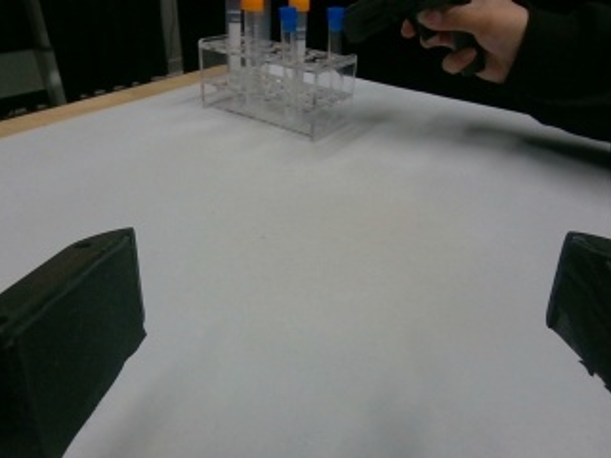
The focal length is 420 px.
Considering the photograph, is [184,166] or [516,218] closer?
[516,218]

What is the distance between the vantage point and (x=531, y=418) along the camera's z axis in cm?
18.3

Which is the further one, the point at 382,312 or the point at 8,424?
the point at 382,312

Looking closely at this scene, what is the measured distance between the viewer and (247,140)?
416 millimetres

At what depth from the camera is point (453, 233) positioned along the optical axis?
0.30 m

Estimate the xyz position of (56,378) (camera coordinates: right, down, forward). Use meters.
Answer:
(-0.039, 0.023, 0.064)

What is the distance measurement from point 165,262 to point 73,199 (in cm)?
10.9

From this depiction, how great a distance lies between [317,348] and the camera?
20.9 cm

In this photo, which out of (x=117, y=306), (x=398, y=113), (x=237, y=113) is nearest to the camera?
(x=117, y=306)

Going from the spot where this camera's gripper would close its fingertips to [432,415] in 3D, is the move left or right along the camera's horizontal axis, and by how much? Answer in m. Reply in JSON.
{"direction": "right", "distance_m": 0.046}

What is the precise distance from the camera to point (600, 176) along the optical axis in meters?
0.40

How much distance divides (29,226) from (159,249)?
9.3 centimetres

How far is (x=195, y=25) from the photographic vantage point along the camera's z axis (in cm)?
143.7

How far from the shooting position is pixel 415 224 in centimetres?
30.8

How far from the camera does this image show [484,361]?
208mm

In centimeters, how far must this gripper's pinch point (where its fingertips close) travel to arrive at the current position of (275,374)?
10.3

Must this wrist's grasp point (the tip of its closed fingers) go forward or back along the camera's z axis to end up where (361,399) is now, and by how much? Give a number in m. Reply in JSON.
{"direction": "forward", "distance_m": 0.073}

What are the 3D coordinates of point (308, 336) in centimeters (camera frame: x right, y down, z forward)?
(0.1, 5.6, 21.4)

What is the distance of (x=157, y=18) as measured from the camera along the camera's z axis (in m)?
2.40

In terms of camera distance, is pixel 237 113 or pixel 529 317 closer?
pixel 529 317

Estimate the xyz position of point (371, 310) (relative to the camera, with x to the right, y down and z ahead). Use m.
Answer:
(0.037, 0.046, 0.233)

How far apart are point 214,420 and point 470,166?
0.33 m

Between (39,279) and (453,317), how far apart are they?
21.2 centimetres

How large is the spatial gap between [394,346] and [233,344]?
8.2cm

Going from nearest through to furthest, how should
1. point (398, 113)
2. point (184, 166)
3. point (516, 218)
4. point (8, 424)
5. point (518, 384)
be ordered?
point (8, 424) < point (518, 384) < point (516, 218) < point (184, 166) < point (398, 113)

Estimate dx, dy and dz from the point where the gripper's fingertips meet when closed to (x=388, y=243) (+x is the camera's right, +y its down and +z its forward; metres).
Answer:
(0.048, 0.002, 0.173)

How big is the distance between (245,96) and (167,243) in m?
0.25
